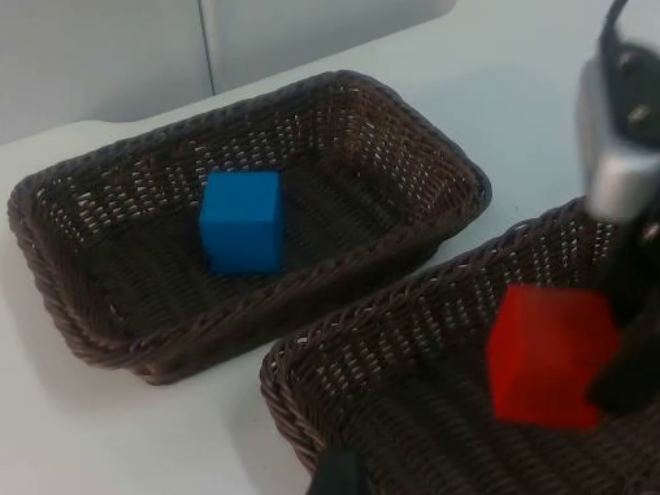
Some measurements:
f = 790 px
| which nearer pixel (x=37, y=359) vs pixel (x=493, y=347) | pixel (x=493, y=347) |
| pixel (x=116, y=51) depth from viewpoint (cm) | 69.8 |
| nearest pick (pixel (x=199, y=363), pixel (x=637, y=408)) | pixel (x=637, y=408) |
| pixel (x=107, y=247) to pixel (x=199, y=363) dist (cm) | 13.2 |
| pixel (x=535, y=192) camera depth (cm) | 64.0 |
